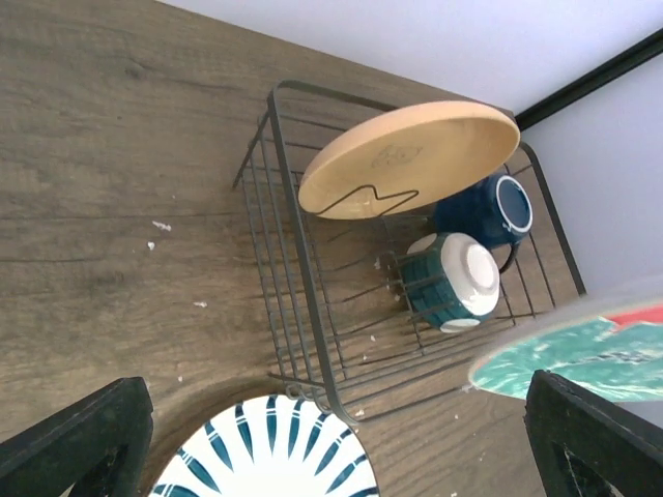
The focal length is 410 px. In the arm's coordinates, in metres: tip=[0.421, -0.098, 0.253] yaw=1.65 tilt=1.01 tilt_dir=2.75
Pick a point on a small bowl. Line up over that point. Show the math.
Small bowl: pixel (453, 280)
Going straight down, the gripper lands at: (131, 420)
Gap right in the picture ≈ 0.264 m
Gap up in the picture ≈ 0.134 m
Picture right, in the arm's axes = (cos(yaw), sin(yaw)) = (cos(1.65), sin(1.65)) = (-0.079, 0.997)
Picture up, in the arm's axes = (-sin(yaw), cos(yaw)) = (-0.997, -0.079)
Move = gap right × picture right + gap up × picture up = 0.264 × (-0.079, 0.997) + 0.134 × (-0.997, -0.079) = (-0.154, 0.253) m
Goal = tip + move = (0.421, -0.098) + (-0.154, 0.253) = (0.267, 0.155) m
Distance to move = √((-0.154)² + 0.253²) = 0.296 m
Lined up already (within 0.02 m)? 0.296 ≥ 0.02, so no
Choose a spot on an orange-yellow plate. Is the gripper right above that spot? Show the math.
Orange-yellow plate: pixel (409, 157)
Going straight down, the gripper lands at: (131, 420)
Gap right in the picture ≈ 0.182 m
Gap up in the picture ≈ 0.230 m
Picture right, in the arm's axes = (cos(yaw), sin(yaw)) = (cos(1.65), sin(1.65)) = (-0.079, 0.997)
Picture up, in the arm's axes = (-sin(yaw), cos(yaw)) = (-0.997, -0.079)
Move = gap right × picture right + gap up × picture up = 0.182 × (-0.079, 0.997) + 0.230 × (-0.997, -0.079) = (-0.244, 0.163) m
Goal = tip + move = (0.421, -0.098) + (-0.244, 0.163) = (0.177, 0.065) m
Distance to move = √((-0.244)² + 0.163²) = 0.293 m
Lined up (within 0.02 m)? 0.293 ≥ 0.02, so no
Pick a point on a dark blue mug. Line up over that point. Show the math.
Dark blue mug: pixel (487, 207)
Going straight down, the gripper lands at: (131, 420)
Gap right in the picture ≈ 0.312 m
Gap up in the picture ≈ 0.224 m
Picture right, in the arm's axes = (cos(yaw), sin(yaw)) = (cos(1.65), sin(1.65)) = (-0.079, 0.997)
Picture up, in the arm's axes = (-sin(yaw), cos(yaw)) = (-0.997, -0.079)
Move = gap right × picture right + gap up × picture up = 0.312 × (-0.079, 0.997) + 0.224 × (-0.997, -0.079) = (-0.248, 0.293) m
Goal = tip + move = (0.421, -0.098) + (-0.248, 0.293) = (0.173, 0.195) m
Distance to move = √((-0.248)² + 0.293²) = 0.384 m
Lined up already (within 0.02 m)? 0.384 ≥ 0.02, so no
